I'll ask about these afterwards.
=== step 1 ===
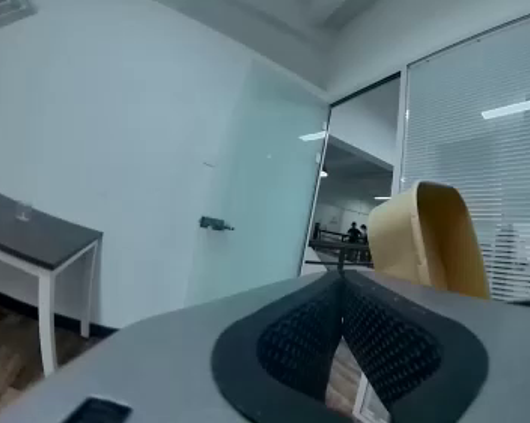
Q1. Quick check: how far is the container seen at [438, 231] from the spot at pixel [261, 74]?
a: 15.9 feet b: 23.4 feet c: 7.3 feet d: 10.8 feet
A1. c

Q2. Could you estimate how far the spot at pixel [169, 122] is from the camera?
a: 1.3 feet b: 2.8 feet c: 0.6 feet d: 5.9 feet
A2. d

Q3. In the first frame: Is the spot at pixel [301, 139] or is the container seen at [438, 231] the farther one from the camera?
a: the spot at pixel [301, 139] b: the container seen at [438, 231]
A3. a

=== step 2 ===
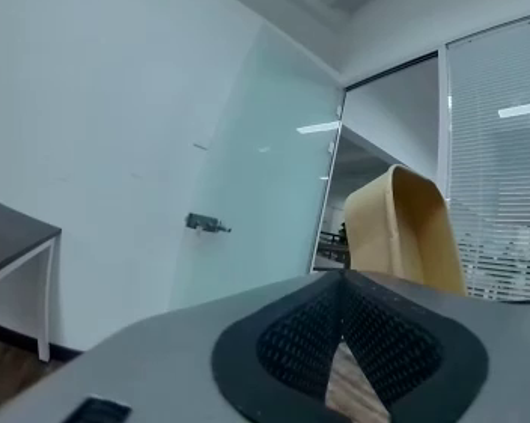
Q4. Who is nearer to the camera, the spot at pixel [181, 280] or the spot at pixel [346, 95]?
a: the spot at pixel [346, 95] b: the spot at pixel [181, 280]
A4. b

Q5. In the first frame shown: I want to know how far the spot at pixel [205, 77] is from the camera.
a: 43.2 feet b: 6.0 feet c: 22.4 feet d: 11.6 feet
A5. b

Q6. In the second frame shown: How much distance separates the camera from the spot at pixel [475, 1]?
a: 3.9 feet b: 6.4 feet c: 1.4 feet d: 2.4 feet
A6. d

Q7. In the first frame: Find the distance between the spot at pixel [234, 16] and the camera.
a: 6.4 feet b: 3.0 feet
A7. a

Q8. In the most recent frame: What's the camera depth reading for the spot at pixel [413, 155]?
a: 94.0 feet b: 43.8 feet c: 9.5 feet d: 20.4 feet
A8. c

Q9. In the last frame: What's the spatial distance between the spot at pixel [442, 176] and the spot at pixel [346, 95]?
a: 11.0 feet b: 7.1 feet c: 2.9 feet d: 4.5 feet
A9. d

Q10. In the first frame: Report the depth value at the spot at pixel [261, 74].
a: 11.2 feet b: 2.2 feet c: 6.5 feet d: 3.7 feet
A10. c

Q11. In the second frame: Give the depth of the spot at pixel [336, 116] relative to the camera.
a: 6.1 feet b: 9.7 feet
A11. a

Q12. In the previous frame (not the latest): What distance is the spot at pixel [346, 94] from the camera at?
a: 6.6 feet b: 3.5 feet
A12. a

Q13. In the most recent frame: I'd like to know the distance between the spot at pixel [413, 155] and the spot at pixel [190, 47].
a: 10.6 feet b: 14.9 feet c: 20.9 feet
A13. a

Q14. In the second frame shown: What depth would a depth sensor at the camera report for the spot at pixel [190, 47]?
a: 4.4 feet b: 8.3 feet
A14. a

